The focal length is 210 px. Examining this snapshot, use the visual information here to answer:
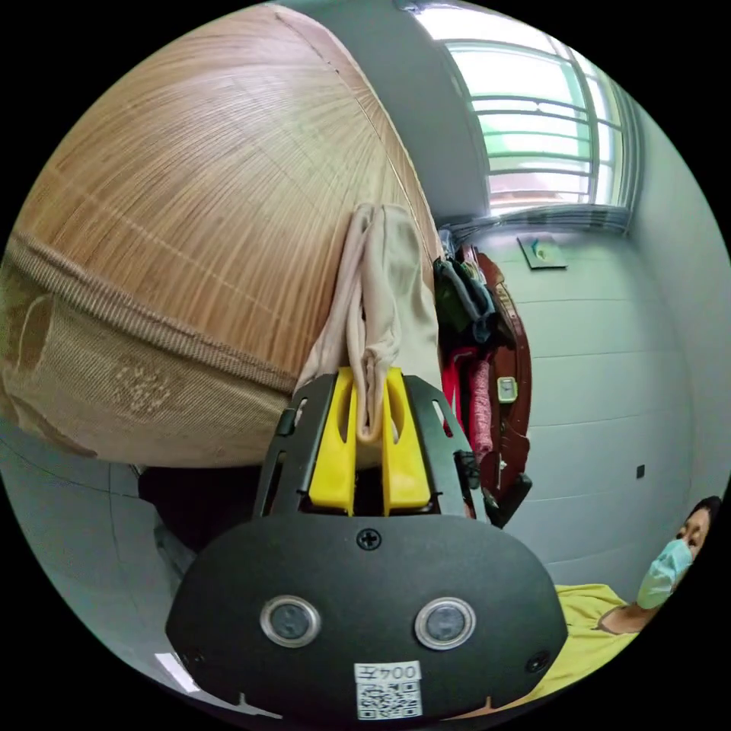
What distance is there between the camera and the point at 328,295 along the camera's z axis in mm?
245

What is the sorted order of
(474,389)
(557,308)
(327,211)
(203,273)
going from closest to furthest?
1. (203,273)
2. (327,211)
3. (474,389)
4. (557,308)

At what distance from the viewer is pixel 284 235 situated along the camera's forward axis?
179mm

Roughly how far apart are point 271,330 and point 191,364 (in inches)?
2.93

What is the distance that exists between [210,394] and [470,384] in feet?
4.451

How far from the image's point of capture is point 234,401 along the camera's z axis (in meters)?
0.134

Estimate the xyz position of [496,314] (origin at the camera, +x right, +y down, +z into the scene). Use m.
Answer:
(0.799, -0.360, 1.173)

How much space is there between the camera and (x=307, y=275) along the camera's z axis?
8.32 inches

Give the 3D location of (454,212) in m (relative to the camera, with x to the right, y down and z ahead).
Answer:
(1.090, -2.022, 2.133)

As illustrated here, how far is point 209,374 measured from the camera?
4.62 inches

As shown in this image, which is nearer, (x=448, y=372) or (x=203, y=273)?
(x=203, y=273)

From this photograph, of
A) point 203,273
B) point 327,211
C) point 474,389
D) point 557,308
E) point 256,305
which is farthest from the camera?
point 557,308

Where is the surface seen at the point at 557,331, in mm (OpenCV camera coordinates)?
(1948, -423, 1676)

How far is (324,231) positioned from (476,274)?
1.668 metres

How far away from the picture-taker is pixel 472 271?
59.80 inches

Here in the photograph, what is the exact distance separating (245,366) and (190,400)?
47 millimetres

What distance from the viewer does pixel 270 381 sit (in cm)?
16.3

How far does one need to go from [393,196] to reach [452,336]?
926 millimetres

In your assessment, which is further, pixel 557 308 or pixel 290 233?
pixel 557 308

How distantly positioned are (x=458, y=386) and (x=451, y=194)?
7.659 ft

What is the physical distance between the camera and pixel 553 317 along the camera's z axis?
5.645ft

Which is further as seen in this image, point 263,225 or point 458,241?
point 458,241

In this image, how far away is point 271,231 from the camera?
164 mm
